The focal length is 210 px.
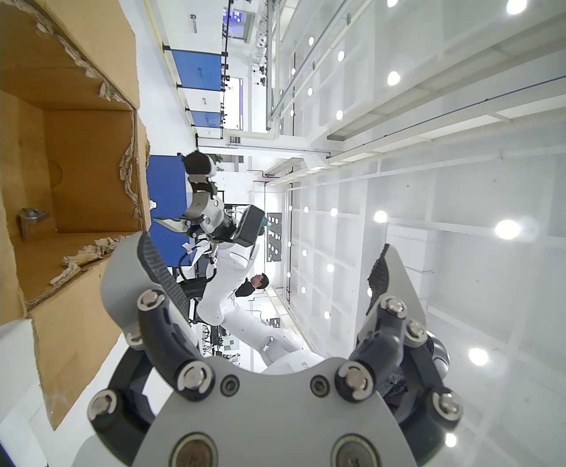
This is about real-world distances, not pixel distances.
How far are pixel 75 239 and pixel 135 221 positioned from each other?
9.9cm

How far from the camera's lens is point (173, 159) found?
110.6 cm

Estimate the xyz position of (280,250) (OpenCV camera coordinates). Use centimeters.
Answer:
(25.4, 53.6, 1025.0)

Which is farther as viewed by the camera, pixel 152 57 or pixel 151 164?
pixel 152 57

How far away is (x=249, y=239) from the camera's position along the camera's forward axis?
15.23 inches

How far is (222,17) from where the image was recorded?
2729 millimetres

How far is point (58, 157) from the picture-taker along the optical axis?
347 millimetres

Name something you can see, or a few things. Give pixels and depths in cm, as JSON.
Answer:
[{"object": "box", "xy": [66, 155], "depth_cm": 34.9}]

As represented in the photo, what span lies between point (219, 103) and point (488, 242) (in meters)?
6.82

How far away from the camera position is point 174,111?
161.96 inches

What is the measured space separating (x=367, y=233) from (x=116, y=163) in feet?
24.85

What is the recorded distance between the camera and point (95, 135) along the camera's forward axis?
353 mm

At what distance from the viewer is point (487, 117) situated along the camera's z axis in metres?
3.73

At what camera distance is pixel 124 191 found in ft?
1.27

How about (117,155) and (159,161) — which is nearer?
(117,155)

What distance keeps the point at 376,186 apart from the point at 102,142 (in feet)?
25.57

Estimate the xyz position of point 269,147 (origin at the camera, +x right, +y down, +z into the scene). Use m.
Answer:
(-0.201, -3.170, 7.306)

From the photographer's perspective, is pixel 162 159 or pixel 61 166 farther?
pixel 162 159
